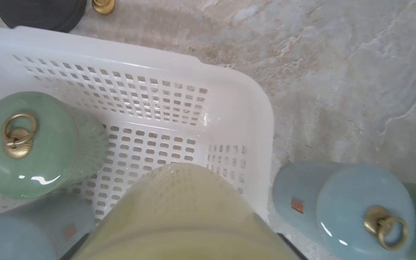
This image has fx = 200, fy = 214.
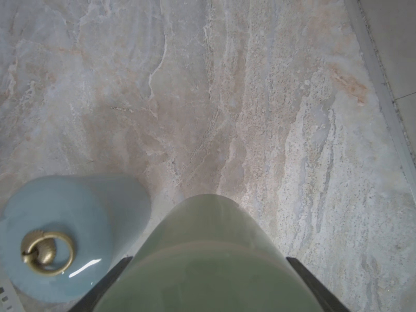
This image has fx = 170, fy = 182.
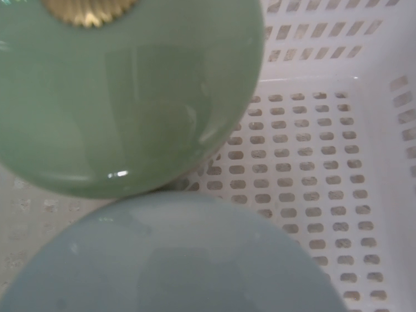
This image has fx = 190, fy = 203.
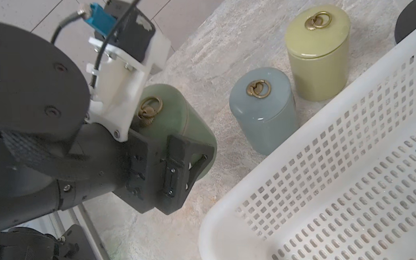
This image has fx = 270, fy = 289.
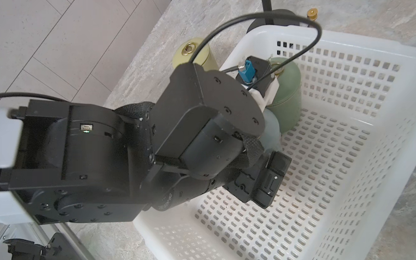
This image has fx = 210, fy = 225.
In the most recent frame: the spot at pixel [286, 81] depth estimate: 30.2 cm
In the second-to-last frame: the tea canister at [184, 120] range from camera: 25.5 cm
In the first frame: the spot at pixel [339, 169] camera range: 19.1 cm
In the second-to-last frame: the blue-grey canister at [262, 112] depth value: 31.9 cm
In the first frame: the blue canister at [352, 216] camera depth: 17.7 cm
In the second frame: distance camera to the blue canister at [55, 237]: 10.8 cm
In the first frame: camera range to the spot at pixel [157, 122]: 23.9 cm
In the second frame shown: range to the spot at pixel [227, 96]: 20.6 cm
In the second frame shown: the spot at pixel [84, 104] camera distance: 20.7 cm
